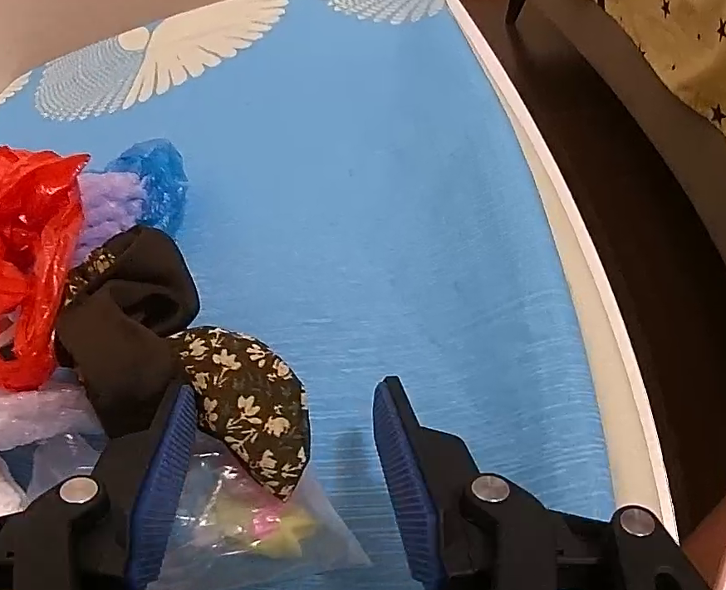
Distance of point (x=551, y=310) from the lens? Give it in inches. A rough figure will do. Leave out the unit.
6
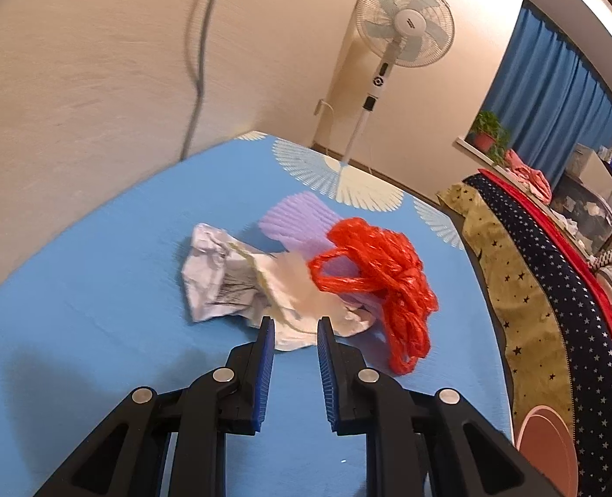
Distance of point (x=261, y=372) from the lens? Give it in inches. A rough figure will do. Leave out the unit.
3
